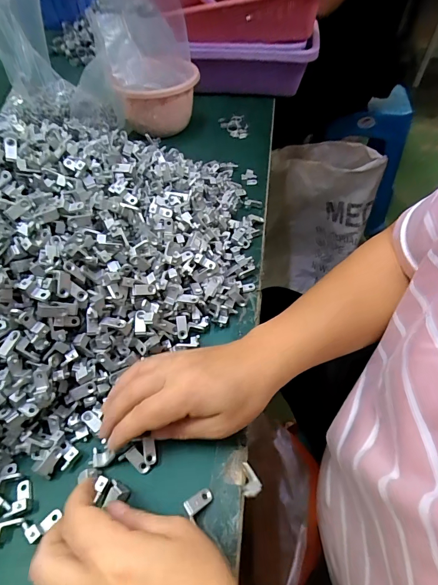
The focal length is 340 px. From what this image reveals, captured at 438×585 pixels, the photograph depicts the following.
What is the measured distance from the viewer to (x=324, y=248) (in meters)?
1.09

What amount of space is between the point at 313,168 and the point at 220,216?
0.65m

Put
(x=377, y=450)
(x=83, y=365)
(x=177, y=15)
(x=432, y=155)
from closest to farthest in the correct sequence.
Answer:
(x=377, y=450), (x=83, y=365), (x=177, y=15), (x=432, y=155)

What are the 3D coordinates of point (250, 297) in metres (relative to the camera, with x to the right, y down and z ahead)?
(0.035, 0.006, 0.382)

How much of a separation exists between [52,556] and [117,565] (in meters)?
0.05

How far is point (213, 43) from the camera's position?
0.57 metres

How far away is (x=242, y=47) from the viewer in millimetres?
572

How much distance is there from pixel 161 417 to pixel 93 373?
87 mm

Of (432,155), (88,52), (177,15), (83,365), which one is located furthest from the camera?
(432,155)

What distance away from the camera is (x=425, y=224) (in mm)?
268

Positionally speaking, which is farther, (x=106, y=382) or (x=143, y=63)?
(x=143, y=63)

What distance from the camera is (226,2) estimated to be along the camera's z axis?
0.51 m

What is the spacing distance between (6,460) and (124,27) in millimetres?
625

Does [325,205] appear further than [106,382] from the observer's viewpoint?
Yes

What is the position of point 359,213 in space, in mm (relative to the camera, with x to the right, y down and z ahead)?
(390, -220, 957)

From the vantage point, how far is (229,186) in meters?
0.48

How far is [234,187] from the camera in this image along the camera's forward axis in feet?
1.59

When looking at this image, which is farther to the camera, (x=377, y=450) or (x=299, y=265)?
(x=299, y=265)

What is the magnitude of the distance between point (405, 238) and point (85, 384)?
30.1 centimetres

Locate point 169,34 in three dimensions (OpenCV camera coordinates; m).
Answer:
(-0.086, -0.450, 0.602)

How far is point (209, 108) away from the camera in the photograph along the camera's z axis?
66.4cm

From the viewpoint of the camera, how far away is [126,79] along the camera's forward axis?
0.53m

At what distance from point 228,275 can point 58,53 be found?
0.84 m
